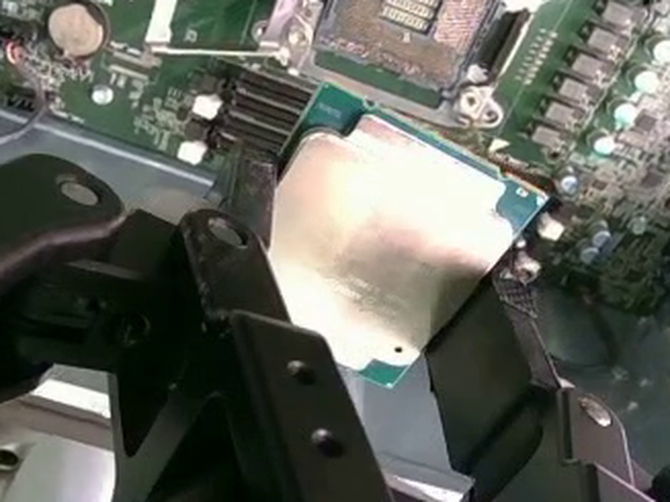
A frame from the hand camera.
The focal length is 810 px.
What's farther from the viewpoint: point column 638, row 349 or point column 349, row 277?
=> point column 638, row 349
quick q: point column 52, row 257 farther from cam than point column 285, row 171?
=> No
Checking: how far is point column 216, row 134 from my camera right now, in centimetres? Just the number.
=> 32.2
